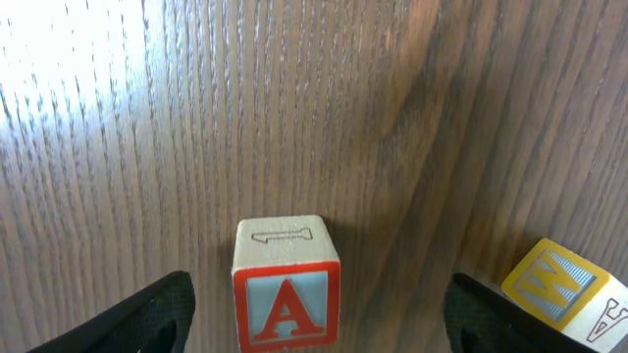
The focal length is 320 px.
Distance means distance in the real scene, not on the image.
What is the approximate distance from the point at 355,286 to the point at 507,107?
0.09m

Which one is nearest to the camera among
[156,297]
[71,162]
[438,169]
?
[156,297]

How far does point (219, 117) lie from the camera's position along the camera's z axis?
0.326ft

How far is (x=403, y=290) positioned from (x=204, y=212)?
8.7cm

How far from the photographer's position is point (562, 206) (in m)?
0.14

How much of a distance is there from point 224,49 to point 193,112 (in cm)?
2.1

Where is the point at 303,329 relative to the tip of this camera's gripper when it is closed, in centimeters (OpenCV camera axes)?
(-0.3, 1.1, -0.2)

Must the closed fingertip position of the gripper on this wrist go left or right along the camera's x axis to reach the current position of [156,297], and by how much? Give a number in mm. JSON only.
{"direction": "left", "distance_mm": 37}

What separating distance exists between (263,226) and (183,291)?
0.03 metres

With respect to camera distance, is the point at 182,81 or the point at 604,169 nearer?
the point at 182,81

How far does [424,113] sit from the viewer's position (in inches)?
4.35

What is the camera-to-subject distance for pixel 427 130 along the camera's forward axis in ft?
0.37

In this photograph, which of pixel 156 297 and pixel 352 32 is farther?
pixel 352 32

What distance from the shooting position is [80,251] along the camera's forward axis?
0.10 metres

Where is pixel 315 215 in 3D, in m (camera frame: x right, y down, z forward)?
(0.000, 0.014, 0.115)

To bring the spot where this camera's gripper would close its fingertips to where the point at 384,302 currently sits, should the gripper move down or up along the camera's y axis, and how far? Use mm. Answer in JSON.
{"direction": "down", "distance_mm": 20}

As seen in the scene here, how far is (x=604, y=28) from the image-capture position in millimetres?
112

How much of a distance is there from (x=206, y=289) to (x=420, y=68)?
10.9cm

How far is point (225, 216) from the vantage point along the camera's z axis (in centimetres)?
11.0

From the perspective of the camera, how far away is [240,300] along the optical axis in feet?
0.28

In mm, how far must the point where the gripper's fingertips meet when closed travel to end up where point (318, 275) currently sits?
9

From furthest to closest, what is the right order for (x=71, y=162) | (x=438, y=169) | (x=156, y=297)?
(x=438, y=169) → (x=71, y=162) → (x=156, y=297)

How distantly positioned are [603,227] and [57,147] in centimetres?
21.6

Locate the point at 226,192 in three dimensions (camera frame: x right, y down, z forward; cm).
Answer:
(-3.1, 0.5, 10.8)

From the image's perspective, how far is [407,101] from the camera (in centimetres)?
10.8

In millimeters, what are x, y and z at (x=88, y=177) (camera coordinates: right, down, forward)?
(-71, 0, 98)

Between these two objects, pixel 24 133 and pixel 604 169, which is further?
pixel 604 169
